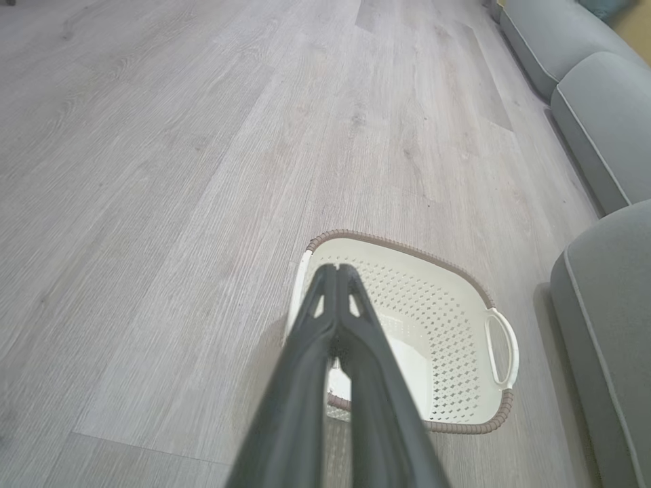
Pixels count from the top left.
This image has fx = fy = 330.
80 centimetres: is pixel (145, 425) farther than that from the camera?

No.

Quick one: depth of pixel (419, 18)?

177.8 centimetres.

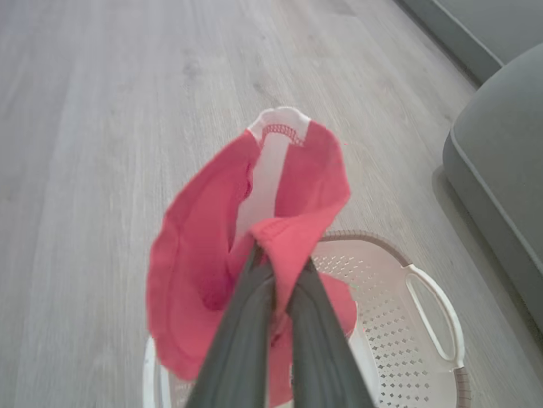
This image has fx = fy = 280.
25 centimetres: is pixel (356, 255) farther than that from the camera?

Yes.

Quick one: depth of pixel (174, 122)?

60.9 centimetres.

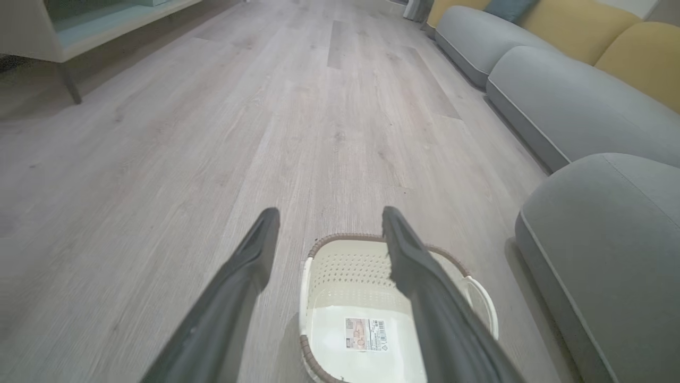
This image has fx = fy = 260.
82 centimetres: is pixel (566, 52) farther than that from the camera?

Yes.

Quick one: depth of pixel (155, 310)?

46.2 centimetres.

